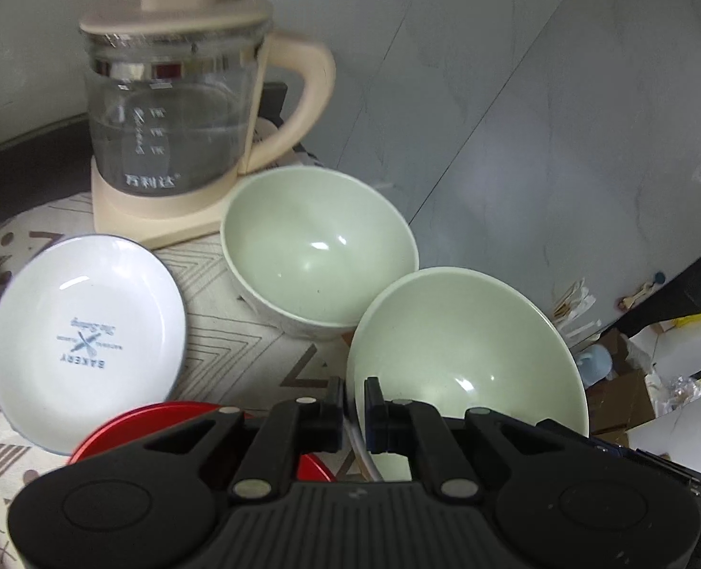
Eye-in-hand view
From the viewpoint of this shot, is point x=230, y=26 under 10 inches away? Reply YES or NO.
YES
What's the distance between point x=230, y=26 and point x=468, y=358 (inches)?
Approximately 10.4 inches
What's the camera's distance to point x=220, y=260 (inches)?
Approximately 11.6 inches
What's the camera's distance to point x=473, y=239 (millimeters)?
Approximately 915 millimeters
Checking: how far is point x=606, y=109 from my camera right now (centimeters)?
Approximately 51.3 centimeters
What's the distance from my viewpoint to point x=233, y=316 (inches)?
Approximately 10.7 inches
